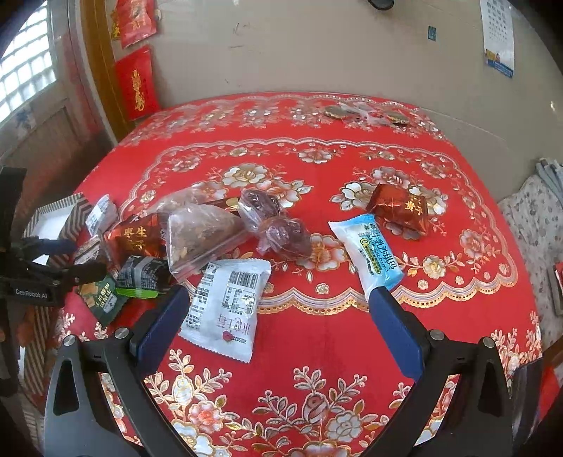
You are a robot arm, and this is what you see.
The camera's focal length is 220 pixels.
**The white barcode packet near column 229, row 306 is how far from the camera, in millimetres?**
154 mm.

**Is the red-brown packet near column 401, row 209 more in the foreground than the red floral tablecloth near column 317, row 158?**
Yes.

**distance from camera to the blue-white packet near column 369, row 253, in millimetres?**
168 mm or so.

